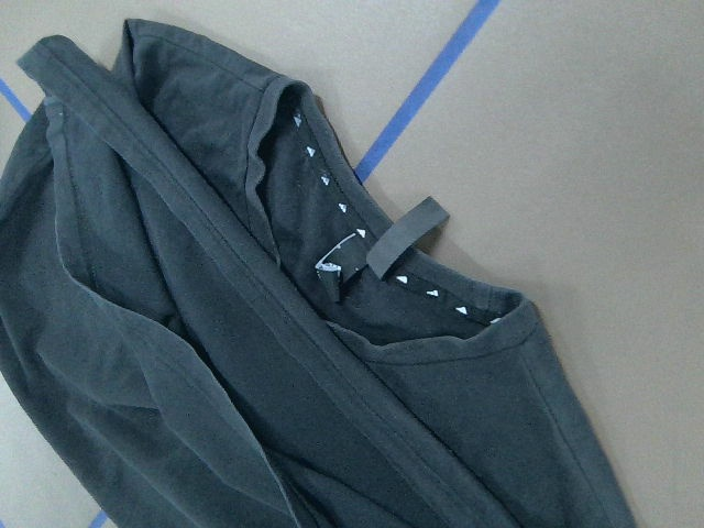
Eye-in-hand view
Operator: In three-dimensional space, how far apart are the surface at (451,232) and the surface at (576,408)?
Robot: 0.111 meters.
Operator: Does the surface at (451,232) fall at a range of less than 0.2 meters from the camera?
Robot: No.
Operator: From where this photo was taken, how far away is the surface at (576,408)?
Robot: 0.258 meters.
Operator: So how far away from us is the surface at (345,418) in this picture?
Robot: 0.305 meters.
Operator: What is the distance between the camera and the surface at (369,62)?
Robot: 0.290 meters.
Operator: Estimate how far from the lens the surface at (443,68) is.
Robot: 0.273 meters.
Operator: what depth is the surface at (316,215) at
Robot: 0.313 meters.
